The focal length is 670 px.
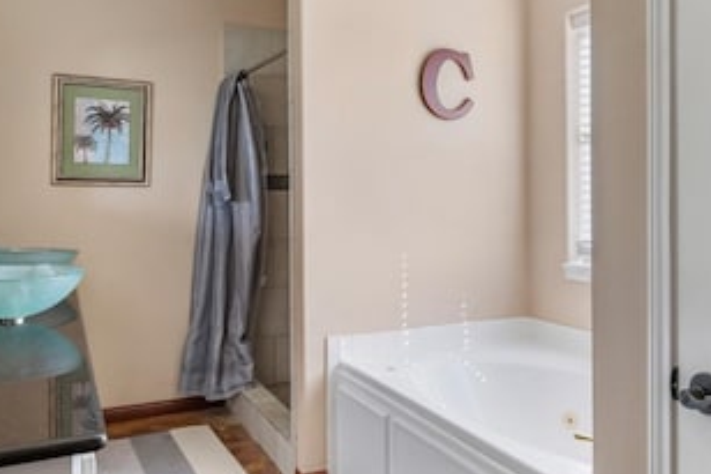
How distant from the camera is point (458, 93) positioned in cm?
302

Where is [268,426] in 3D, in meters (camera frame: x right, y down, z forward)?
(-0.38, 0.86, 3.24)

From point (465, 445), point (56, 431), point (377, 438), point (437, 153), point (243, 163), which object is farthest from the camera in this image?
point (243, 163)

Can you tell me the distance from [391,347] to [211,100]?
1911 millimetres

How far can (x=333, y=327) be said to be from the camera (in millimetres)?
2841

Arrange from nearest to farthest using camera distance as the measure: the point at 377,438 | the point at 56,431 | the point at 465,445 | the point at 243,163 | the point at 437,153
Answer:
the point at 56,431, the point at 465,445, the point at 377,438, the point at 437,153, the point at 243,163

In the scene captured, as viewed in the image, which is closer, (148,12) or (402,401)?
(402,401)

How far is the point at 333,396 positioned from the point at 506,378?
718 mm

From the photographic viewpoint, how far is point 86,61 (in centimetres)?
368

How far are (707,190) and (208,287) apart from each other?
9.96 feet

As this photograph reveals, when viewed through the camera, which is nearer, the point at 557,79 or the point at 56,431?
the point at 56,431

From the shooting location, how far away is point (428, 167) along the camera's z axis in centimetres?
297

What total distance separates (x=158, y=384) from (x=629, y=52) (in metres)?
3.33

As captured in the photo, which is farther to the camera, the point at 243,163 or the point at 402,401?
the point at 243,163

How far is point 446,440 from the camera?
2072mm

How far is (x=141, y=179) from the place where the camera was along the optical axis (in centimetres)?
383

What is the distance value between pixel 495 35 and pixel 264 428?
7.06 feet

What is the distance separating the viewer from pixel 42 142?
3.62 m

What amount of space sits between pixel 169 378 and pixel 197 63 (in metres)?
1.77

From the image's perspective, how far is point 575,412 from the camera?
2660mm

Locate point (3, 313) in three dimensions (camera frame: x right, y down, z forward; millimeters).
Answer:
(-905, 191, 1888)

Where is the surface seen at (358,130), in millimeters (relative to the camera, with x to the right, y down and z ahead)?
(25, -454, 2837)

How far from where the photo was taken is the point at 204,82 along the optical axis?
3.92 meters
